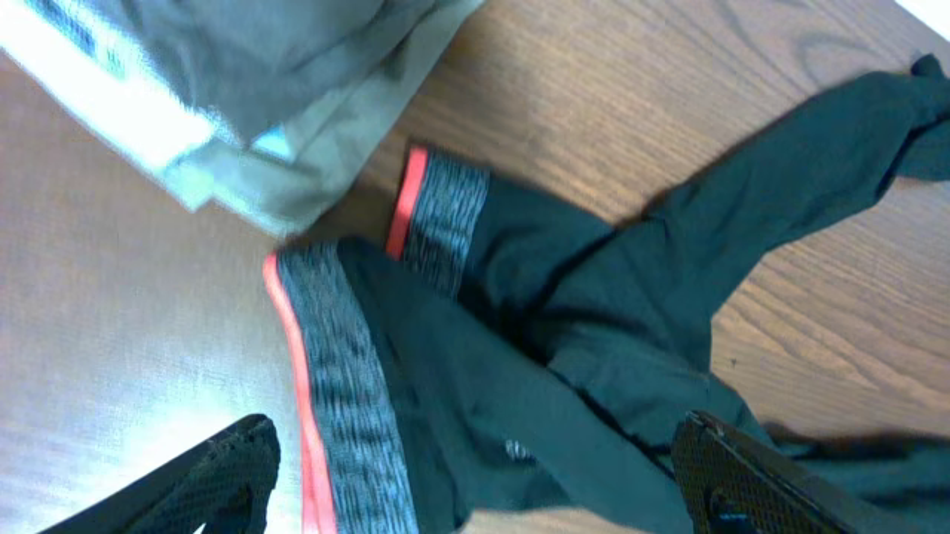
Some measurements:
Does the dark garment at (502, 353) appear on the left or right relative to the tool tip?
right

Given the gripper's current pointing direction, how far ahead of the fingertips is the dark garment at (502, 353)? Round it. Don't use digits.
five inches

